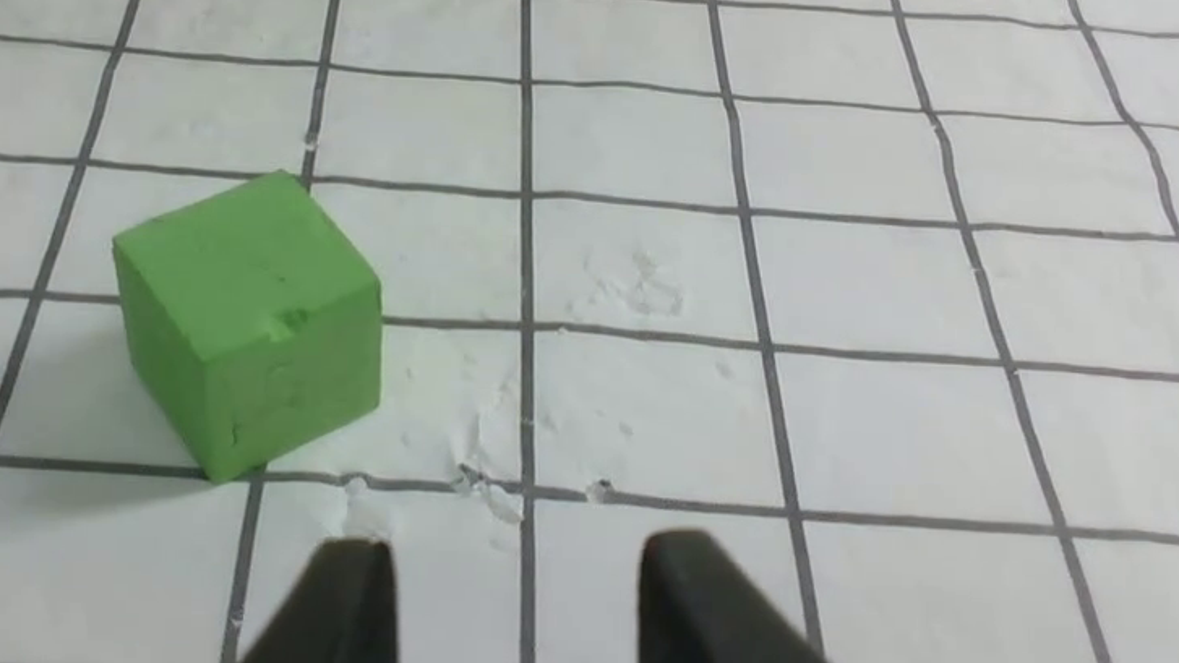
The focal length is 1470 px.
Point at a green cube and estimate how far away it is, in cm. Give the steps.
Position in the image: (248, 284)
Endpoints: (198, 203), (311, 438)
Apparent size = √((311 - 198)² + (438 - 203)²) = 261 px
Physical size ≈ 4.6 cm
Depth = focal length · physical size / apparent size = 1470 · 4.6 / 261 = 25.9 cm
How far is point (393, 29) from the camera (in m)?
0.358
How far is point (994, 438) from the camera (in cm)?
27.8
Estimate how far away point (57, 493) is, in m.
0.256
